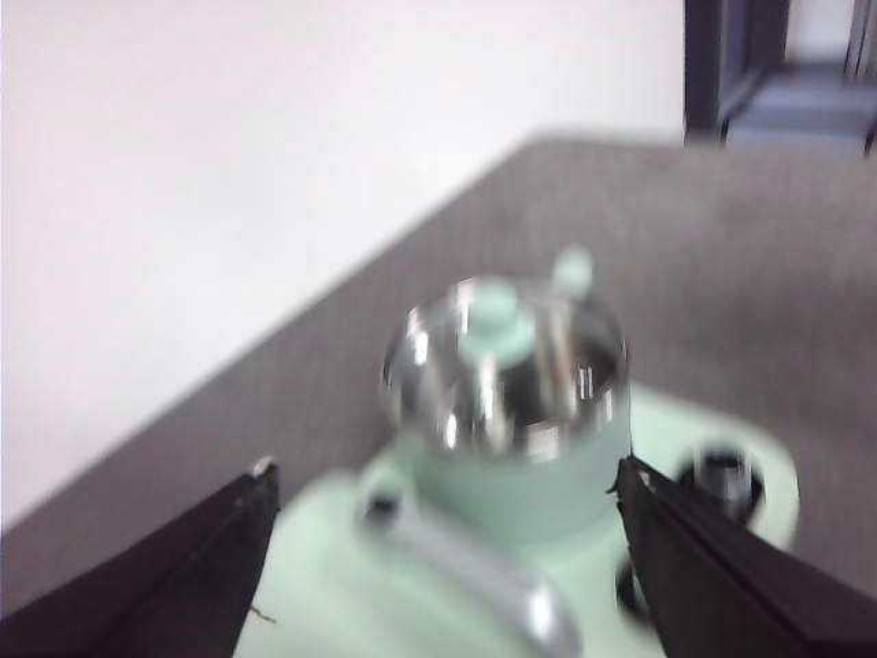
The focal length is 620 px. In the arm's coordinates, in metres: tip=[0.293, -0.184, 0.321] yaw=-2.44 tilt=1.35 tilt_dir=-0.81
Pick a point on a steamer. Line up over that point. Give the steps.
Steamer: at (507, 473)
Going straight down, the gripper lands: below the image
Offset right in the image ≈ -0.014 m
Offset up in the image ≈ 0.160 m
Image right, in the arm's axes = (cos(yaw), sin(yaw)) = (cos(-2.44), sin(-2.44)) = (-0.764, -0.645)
Image up, in the arm's axes = (-sin(yaw), cos(yaw)) = (0.645, -0.764)
Move = offset right × image right + offset up × image up = -0.014 × (-0.764, -0.645) + 0.160 × (0.645, -0.764) = (0.114, -0.113) m
Goal = tip + move = (0.293, -0.184) + (0.114, -0.113) = (0.407, -0.297) m
Distance to move = √(0.114² + (-0.113)²) = 0.161 m
Lined up before the move (within 0.02 m)? 0.161 ≥ 0.02, so no
